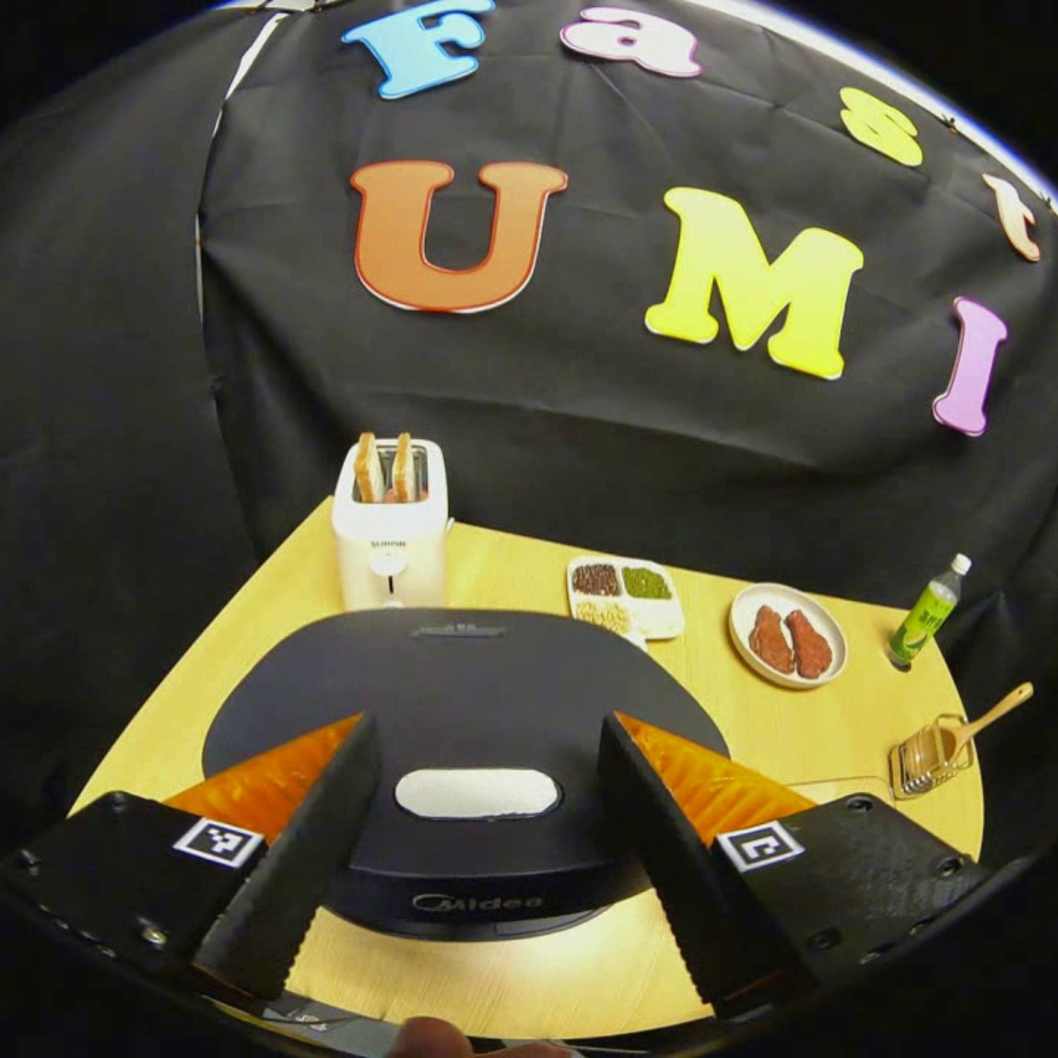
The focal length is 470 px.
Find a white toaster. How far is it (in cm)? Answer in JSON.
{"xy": [390, 529], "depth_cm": 43.1}
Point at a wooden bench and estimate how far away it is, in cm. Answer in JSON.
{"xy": [819, 728], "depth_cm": 43.3}
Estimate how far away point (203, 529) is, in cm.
75.9
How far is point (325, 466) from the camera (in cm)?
79.1
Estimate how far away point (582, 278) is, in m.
0.569
